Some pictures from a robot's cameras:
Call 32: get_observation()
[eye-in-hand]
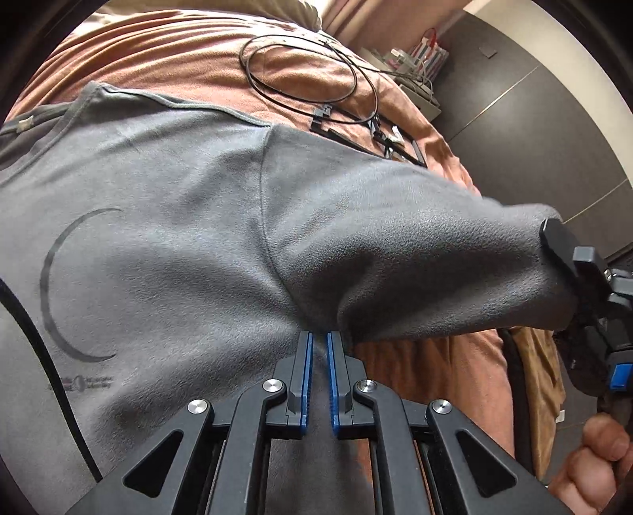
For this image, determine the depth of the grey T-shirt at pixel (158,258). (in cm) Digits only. 11.0
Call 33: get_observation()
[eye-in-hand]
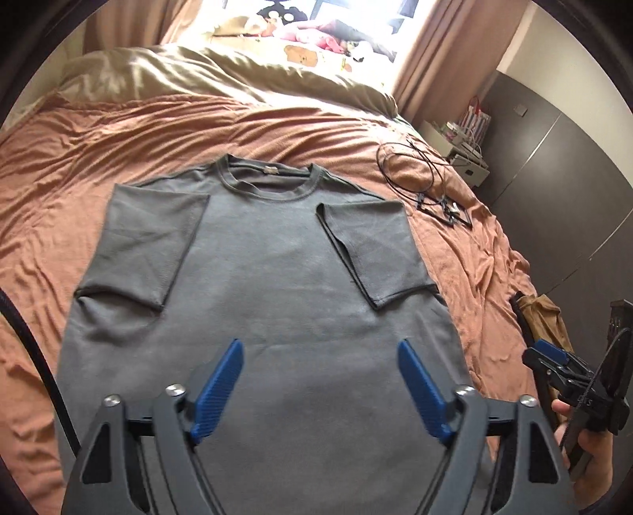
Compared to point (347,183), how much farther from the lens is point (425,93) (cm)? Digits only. 58.5
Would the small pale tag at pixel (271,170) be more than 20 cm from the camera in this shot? yes
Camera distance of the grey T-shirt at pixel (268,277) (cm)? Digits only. 29.7
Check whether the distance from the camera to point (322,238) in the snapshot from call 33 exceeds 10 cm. yes
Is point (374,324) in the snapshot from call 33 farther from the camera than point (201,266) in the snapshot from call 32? yes
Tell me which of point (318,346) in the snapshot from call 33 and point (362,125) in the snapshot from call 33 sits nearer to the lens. point (318,346) in the snapshot from call 33
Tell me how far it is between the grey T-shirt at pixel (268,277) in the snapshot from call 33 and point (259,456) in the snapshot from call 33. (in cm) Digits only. 20.5
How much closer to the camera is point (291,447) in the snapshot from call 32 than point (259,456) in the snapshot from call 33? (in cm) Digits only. 7.7
